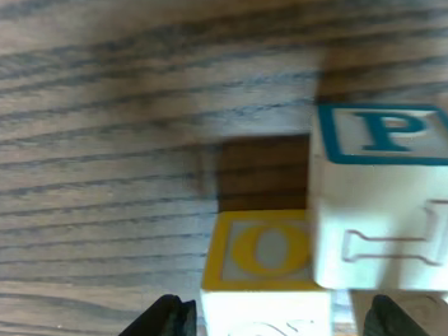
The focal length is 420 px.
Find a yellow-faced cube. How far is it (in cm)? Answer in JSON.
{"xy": [265, 301], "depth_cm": 9.0}
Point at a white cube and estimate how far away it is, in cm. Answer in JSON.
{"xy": [400, 173], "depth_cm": 7.3}
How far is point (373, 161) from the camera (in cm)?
7.3
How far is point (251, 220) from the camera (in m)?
0.110
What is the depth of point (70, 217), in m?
0.119
